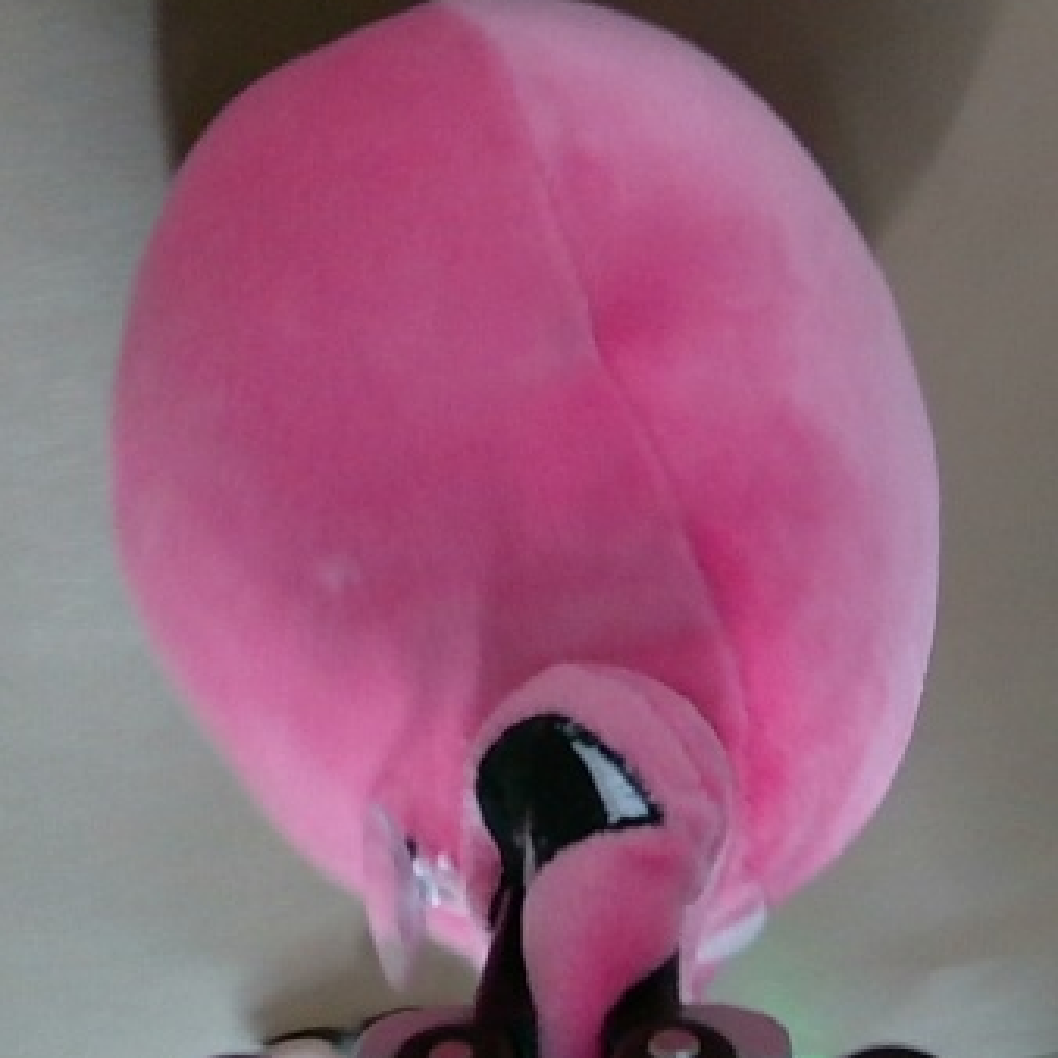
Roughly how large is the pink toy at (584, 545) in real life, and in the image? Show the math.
Physical span ≈ 13.9 cm
Opposite edges: (239, 102), (827, 858)
Span in pixels = √((827 − 239)² + (858 − 102)²) = 958 px
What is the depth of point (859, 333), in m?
0.167
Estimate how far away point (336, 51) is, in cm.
18.0
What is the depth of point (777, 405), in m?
0.155
